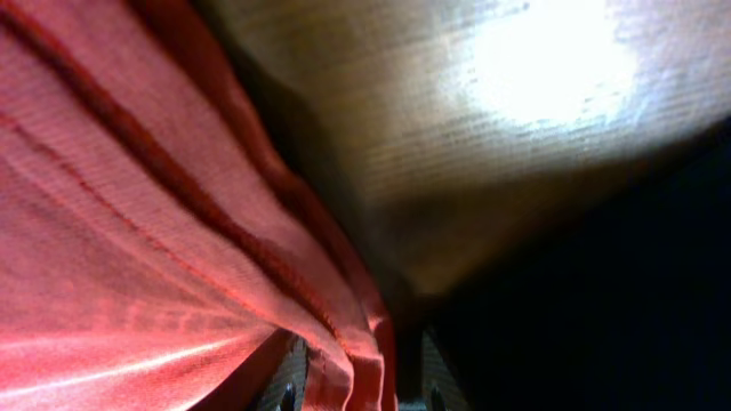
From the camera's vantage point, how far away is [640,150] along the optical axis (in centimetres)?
6.4

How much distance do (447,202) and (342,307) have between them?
35mm

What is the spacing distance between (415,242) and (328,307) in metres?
0.025

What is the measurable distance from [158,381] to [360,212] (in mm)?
85

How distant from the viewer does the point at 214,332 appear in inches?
3.50

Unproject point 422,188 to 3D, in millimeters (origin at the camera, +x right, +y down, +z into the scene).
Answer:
(11, -3, 66)

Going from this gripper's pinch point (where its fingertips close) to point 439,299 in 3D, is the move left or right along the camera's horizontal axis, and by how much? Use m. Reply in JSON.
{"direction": "right", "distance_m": 0.020}

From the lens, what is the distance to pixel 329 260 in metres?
0.074

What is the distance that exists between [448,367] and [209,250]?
49 millimetres

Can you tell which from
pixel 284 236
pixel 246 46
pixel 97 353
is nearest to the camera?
pixel 246 46

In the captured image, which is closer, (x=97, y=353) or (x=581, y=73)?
(x=581, y=73)

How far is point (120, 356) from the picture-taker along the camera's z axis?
9.4 cm

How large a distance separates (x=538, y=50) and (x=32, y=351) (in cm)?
12.3

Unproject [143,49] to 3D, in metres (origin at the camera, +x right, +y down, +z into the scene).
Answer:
(-0.026, -0.018, 0.044)

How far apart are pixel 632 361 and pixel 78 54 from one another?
3.88 inches

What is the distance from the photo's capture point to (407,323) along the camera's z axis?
4.01 inches

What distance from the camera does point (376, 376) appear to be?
102 mm

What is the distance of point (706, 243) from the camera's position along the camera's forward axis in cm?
6.7

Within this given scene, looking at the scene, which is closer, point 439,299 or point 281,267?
point 281,267

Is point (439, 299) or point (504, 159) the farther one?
point (439, 299)

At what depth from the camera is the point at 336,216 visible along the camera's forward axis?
0.227 feet

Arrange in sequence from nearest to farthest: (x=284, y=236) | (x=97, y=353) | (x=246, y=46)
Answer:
1. (x=246, y=46)
2. (x=284, y=236)
3. (x=97, y=353)

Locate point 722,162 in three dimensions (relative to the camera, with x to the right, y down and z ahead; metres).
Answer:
(0.064, -0.007, 0.065)

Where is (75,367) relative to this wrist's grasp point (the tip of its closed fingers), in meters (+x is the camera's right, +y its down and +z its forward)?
(-0.074, 0.008, 0.001)

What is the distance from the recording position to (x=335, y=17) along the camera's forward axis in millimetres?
44

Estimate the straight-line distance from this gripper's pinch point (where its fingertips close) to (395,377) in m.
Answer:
0.021
